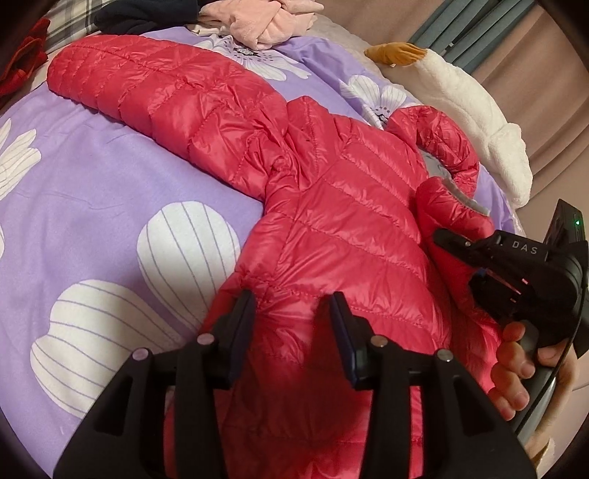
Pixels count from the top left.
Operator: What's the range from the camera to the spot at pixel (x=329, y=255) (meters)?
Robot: 0.132 meters
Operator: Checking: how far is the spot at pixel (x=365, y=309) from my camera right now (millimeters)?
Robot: 125 millimeters
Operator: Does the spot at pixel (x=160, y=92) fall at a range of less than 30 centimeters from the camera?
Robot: yes
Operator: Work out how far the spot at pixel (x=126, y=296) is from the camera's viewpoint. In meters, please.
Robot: 0.090 meters
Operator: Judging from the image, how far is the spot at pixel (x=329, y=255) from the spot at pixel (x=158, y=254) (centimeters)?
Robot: 9.8 centimeters
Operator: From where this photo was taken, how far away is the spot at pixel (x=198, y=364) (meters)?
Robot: 0.061 meters
